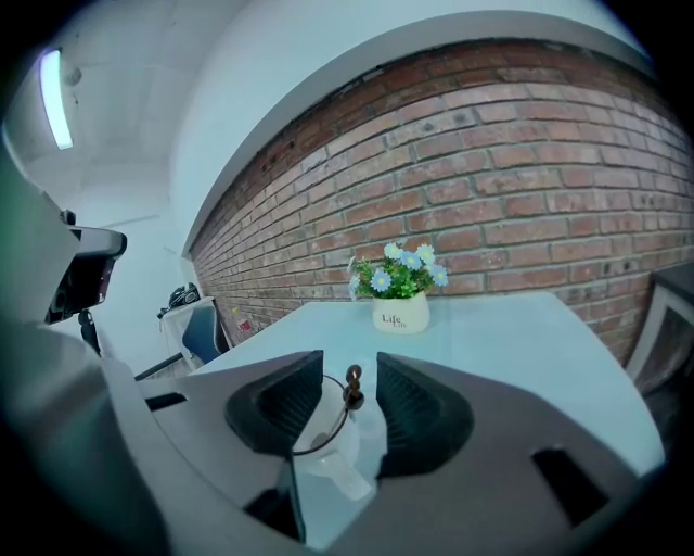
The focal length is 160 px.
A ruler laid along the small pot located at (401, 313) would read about 4.5 inches.
